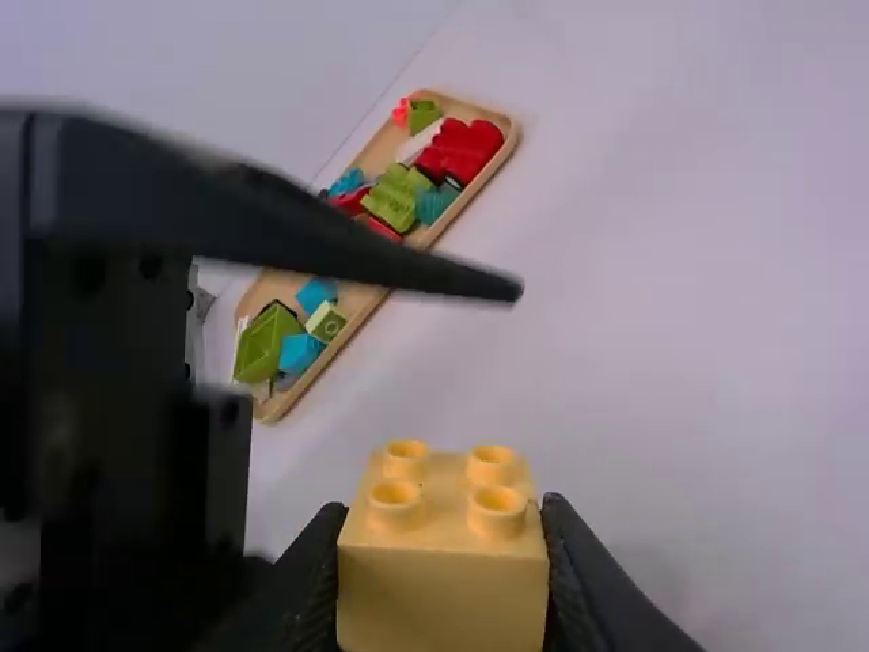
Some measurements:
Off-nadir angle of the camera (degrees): 53
